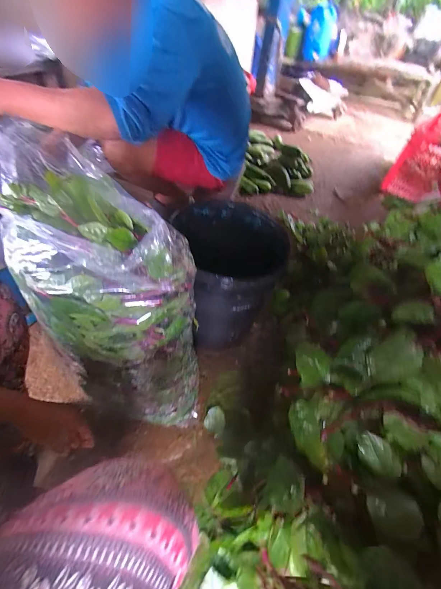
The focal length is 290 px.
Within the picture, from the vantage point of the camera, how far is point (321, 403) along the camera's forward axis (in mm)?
487

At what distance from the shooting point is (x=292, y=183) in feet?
5.380

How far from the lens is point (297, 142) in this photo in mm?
2336

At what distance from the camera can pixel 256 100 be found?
2156mm

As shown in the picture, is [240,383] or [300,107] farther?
[300,107]

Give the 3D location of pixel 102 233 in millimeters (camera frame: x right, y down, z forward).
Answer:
(-180, -92, 436)

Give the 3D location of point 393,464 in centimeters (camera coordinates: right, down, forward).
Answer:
(26.1, 25.5, 43.1)

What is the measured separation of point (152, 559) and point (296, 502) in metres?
0.285

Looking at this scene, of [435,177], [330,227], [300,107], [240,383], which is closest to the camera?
[240,383]

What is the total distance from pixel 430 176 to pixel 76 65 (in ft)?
5.987

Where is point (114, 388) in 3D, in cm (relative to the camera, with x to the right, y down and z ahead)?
(-21.2, 18.8, 57.1)

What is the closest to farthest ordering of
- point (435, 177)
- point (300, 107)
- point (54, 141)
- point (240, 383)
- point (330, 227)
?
point (54, 141) → point (240, 383) → point (330, 227) → point (435, 177) → point (300, 107)

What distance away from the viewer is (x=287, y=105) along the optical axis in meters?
2.314

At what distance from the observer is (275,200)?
1538 millimetres

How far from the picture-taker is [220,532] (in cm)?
59.8

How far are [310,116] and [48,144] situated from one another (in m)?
2.544

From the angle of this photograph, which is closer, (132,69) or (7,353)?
(7,353)

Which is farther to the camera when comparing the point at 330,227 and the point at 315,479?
the point at 330,227

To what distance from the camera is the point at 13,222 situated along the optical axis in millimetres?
441

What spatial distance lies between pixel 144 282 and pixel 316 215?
1.433m

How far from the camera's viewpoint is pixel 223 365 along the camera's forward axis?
2.788 ft

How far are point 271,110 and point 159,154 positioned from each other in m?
1.736

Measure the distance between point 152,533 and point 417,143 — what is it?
2.067 m
